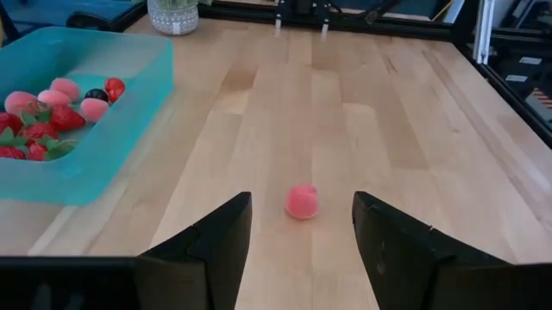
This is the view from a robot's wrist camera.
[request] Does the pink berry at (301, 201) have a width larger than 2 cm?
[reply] Yep.
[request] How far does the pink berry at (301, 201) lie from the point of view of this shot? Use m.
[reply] 0.258 m.
